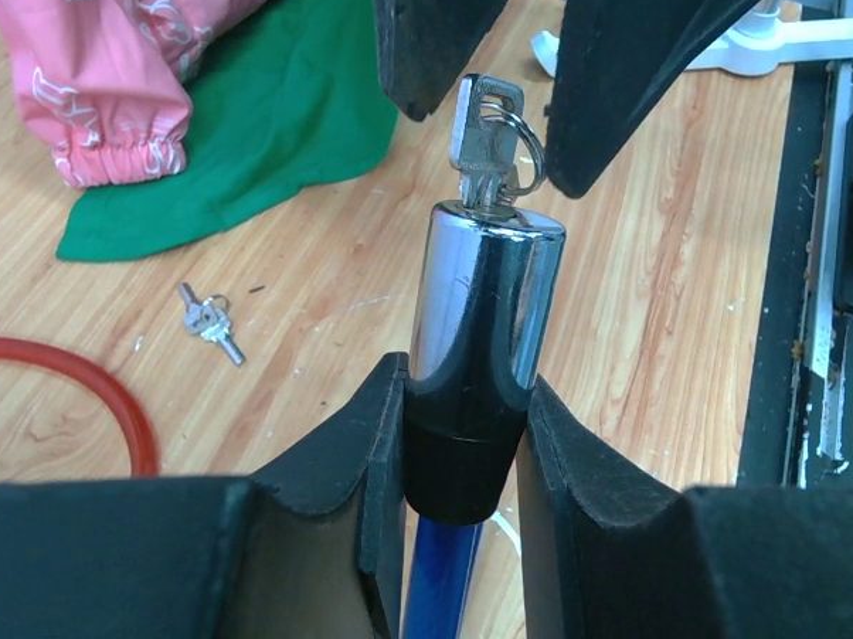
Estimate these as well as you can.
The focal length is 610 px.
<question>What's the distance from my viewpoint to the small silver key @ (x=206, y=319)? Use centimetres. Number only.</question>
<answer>37</answer>
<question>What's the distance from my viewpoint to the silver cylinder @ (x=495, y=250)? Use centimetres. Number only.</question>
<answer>10</answer>
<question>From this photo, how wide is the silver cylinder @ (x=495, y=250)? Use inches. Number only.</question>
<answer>1</answer>
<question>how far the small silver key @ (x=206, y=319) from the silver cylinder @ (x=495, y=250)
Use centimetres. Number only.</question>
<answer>32</answer>
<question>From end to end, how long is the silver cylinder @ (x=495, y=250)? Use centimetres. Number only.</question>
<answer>6</answer>
